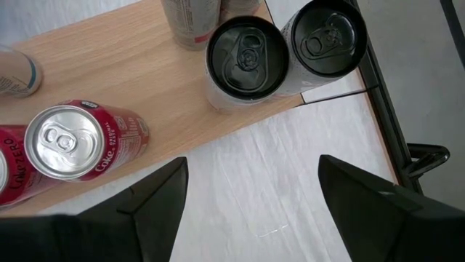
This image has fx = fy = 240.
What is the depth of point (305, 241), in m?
0.359
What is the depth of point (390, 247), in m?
0.066
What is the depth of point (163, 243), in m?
0.076
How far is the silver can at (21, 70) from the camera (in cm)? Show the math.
Real span ~ 4.7 cm
Opposite edges: (21, 52), (21, 96)
Span in the image = 96 - 52 = 44 px
Distance from the camera = focal length * real span / span in the image = 240 * 4.7 / 44 = 25.6 cm
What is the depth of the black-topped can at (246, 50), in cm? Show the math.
Real span ~ 5.6 cm
Opposite edges: (245, 16), (248, 105)
Span in the image = sqrt((248 - 245)**2 + (105 - 16)**2) = 89 px
Distance from the camera = focal length * real span / span in the image = 240 * 5.6 / 89 = 15.1 cm
